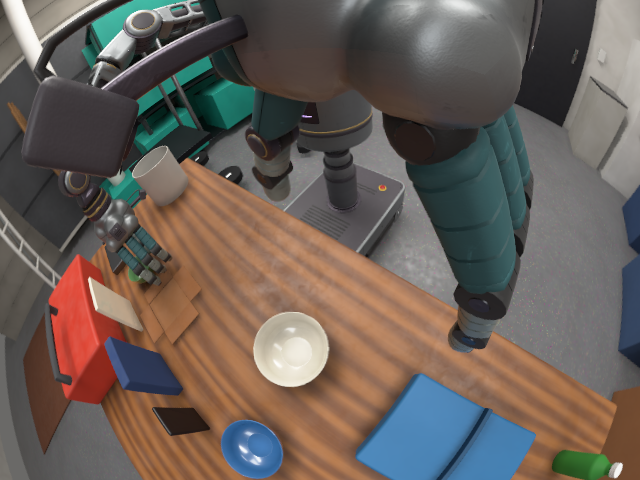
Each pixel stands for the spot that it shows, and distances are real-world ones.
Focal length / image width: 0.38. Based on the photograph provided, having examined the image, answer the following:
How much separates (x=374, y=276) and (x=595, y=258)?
2.216 m

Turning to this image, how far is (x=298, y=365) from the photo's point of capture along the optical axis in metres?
0.458

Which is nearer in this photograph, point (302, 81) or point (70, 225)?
point (302, 81)

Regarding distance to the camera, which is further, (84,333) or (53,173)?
(53,173)

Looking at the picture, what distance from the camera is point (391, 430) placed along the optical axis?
318 millimetres

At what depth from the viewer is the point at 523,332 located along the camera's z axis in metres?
1.024

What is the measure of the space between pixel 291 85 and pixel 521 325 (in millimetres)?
1663

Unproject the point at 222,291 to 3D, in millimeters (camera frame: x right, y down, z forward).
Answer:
(-253, 133, 590)

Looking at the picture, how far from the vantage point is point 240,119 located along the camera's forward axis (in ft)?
8.516

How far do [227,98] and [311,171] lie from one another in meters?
1.436

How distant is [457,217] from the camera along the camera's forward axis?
67 mm

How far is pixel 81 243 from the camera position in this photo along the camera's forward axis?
7.315 feet

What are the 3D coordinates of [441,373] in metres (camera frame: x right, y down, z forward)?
(0.247, 0.271, 0.402)

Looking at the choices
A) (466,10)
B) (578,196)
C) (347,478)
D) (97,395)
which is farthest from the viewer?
(578,196)

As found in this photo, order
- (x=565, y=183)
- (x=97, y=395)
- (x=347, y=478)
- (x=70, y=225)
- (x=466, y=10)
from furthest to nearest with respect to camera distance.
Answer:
(x=70, y=225) → (x=565, y=183) → (x=97, y=395) → (x=347, y=478) → (x=466, y=10)

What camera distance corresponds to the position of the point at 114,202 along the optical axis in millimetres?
462

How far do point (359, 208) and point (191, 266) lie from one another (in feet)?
3.152

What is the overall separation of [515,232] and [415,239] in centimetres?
150.3

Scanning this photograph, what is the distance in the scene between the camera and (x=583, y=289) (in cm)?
100.7

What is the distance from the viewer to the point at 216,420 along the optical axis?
1.340ft

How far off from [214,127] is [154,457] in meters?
3.256

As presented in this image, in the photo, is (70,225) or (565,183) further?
(70,225)

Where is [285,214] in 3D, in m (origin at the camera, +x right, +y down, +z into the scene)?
(-0.099, -0.073, 0.695)
